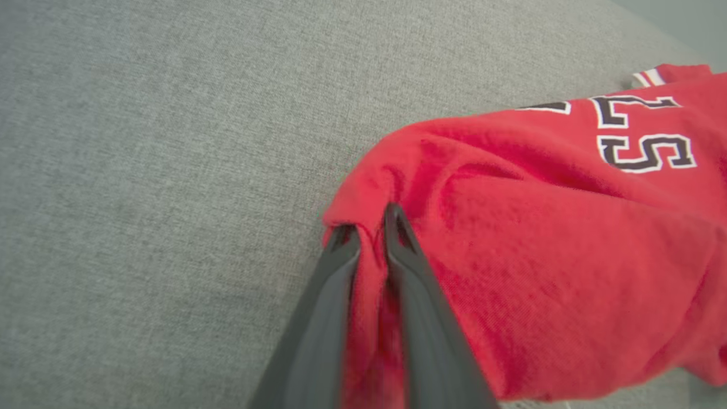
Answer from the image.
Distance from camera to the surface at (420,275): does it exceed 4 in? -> No
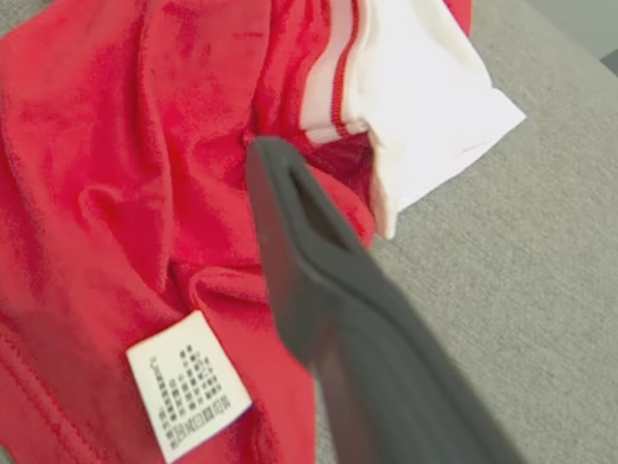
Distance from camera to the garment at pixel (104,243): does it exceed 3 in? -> Yes
